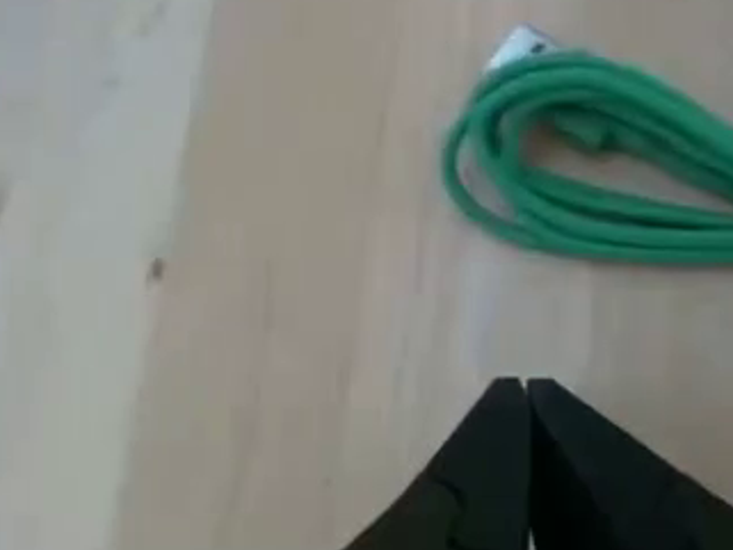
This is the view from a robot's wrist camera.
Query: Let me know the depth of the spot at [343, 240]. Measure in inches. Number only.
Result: 6.1
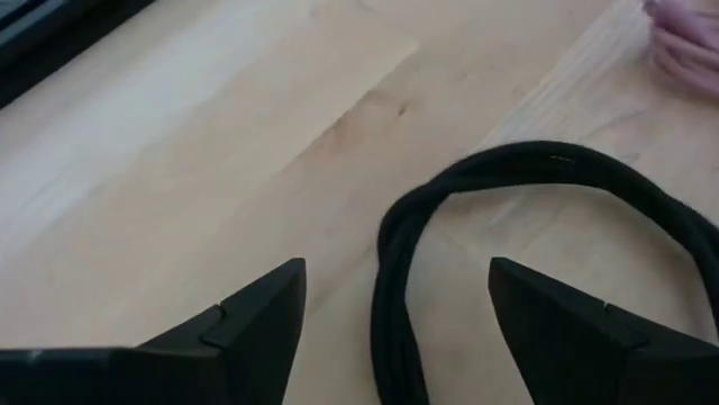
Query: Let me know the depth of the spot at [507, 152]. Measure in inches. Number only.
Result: 4.9
